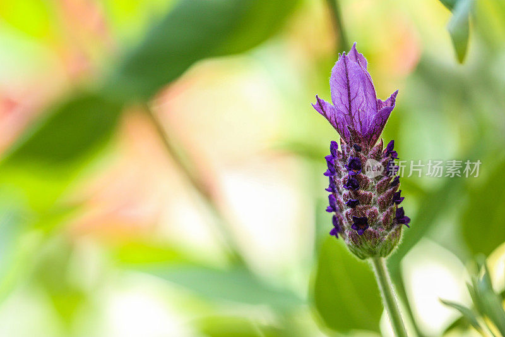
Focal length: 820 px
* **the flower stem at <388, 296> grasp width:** 2 millimetres
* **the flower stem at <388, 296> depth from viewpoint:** 154 millimetres
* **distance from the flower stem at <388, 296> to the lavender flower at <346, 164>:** 26 millimetres
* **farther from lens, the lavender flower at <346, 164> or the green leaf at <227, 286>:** The green leaf
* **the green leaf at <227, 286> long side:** 47 millimetres
